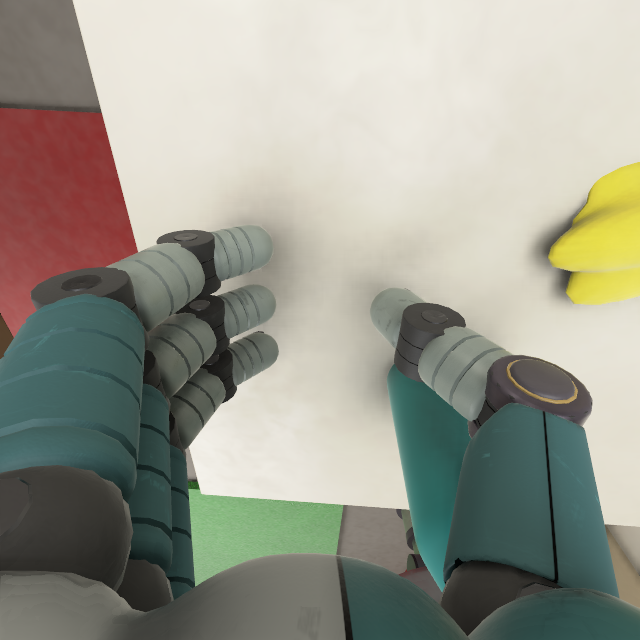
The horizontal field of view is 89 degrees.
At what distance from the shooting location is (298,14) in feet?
0.52

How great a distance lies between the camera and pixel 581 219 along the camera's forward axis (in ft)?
0.64

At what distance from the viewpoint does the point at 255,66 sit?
0.558 feet

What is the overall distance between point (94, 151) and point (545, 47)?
1200 mm

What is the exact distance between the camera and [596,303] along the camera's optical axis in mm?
213

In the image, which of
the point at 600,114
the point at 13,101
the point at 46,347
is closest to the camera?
the point at 46,347

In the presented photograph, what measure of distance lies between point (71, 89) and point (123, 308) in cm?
121.9

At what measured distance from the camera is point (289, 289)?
23.7cm

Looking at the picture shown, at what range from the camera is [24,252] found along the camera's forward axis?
116.3cm

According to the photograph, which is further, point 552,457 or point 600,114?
point 600,114

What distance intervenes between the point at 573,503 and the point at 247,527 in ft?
7.77

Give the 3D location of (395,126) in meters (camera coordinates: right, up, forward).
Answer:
(0.042, 0.108, 0.181)

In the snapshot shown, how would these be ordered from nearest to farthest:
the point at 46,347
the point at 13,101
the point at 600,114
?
the point at 46,347
the point at 600,114
the point at 13,101

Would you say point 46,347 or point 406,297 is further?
point 406,297

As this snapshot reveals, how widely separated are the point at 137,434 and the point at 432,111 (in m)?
0.20

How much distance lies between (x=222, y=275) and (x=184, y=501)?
3.96 inches

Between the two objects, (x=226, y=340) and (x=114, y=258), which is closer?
(x=226, y=340)

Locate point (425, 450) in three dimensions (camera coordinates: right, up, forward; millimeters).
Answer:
(61, -75, 185)

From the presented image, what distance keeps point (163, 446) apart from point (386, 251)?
17.2 cm

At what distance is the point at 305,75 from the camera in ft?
0.56

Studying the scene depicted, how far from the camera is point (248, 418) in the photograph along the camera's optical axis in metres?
0.31

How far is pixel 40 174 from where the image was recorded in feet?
3.35

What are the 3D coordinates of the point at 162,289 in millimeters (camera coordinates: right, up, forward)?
(-61, 12, 125)
